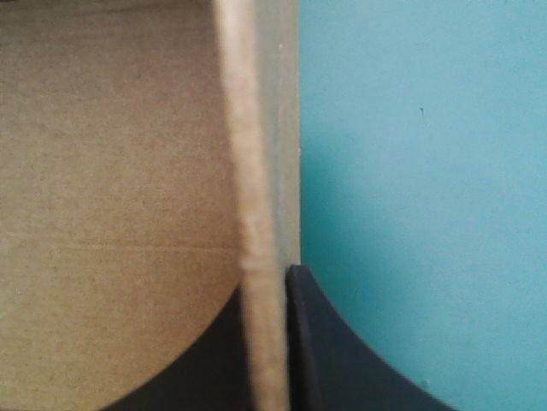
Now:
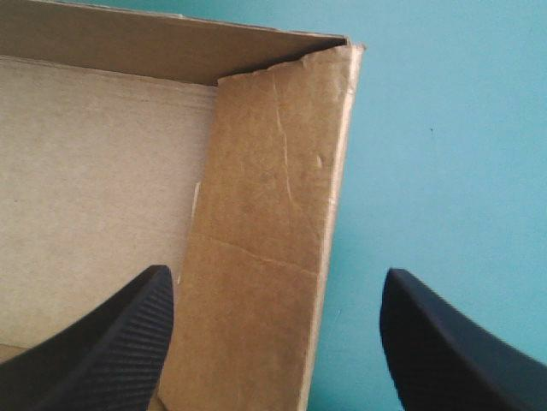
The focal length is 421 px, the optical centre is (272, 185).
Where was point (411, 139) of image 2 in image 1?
[404, 121]
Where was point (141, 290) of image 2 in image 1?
on the gripper
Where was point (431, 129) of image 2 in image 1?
[421, 109]
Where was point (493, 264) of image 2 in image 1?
[501, 228]
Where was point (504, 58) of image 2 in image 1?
[484, 33]
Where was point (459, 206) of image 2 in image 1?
[459, 177]
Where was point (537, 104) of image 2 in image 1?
[524, 70]
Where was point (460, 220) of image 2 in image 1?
[461, 190]
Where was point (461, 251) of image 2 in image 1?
[467, 219]
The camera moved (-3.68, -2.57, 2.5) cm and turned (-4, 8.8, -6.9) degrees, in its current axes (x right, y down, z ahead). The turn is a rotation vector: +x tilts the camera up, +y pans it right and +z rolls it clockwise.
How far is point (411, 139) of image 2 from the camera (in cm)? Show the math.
In image 1: (404, 121)
Lens distortion: small
Without the rotation = (404, 121) rotated by (4, -8.8, 6.9) degrees = (345, 106)
Parallax in x = 345 - 411 = -66 px
Pixels from centre = 345 - 272 = 73 px
Depth = (focal length * move right - pixels from centre * move ahead) / parallax = (421 * (-3.68) - 73 * 2.5) / (-66) = (-1549.28 - 182.5) / (-66) = -1731.78 / (-66) = 26.2 cm
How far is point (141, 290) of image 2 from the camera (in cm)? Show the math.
In image 1: it moves with the camera, so can't triangulate
Depth by eye ≈ 10.0 cm
